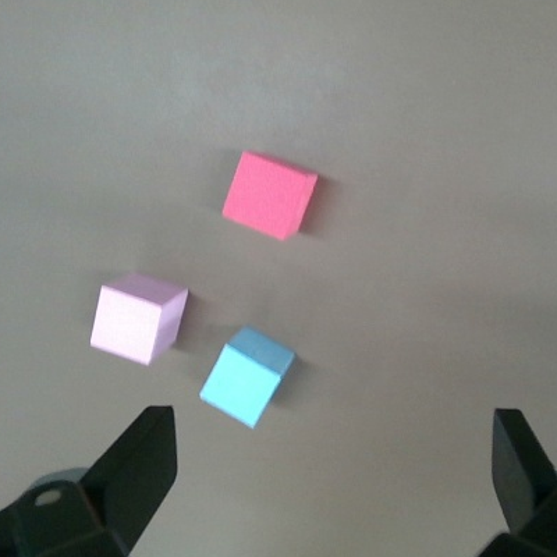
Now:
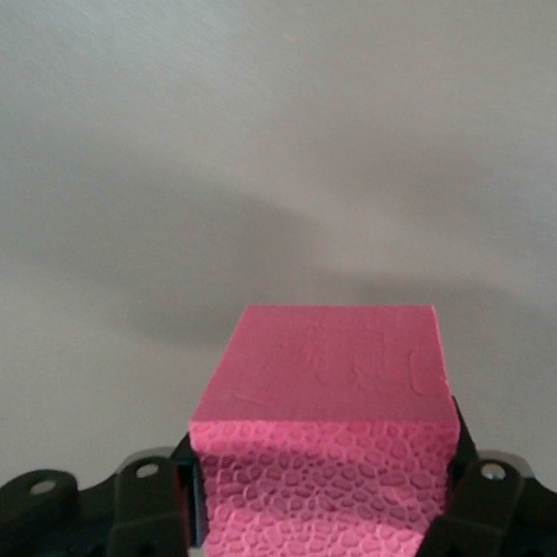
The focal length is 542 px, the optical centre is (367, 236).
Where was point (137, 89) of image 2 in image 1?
[390, 118]
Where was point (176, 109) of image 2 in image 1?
[408, 123]
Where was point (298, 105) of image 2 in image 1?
[462, 111]
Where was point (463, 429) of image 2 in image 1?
on the gripper
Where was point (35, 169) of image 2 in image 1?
[349, 161]
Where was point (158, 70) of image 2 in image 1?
[399, 108]
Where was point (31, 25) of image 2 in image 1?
[345, 100]
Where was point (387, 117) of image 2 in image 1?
[503, 109]
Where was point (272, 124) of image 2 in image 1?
[451, 122]
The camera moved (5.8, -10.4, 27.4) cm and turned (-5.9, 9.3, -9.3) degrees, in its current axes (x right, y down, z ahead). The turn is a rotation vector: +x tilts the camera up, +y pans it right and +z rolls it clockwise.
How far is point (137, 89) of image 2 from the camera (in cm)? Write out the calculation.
Match in image 1: (390, 118)
Lens distortion: small
Without the rotation = (390, 118) rotated by (5.9, -9.3, 9.3) degrees = (326, 56)
Shift in x = 326 − 137 = 189 px
Pixels from centre = 326 − 367 = -41 px
Depth = (focal length × move right − pixels from centre × move ahead) / shift = (542 × 5.8 − (-41) × 27.4) / 189 = (3143.6 − (-1123.4)) / 189 = 4267 / 189 = 22.6 cm
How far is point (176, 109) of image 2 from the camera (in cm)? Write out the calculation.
Match in image 1: (408, 123)
Lens distortion: small
Without the rotation = (408, 123) rotated by (5.9, -9.3, 9.3) degrees = (343, 65)
Shift in x = 343 − 176 = 167 px
Pixels from centre = 343 − 367 = -24 px
Depth = (focal length × move right − pixels from centre × move ahead) / shift = (542 × 5.8 − (-24) × 27.4) / 167 = (3143.6 − (-657.6)) / 167 = 3801.2 / 167 = 22.8 cm
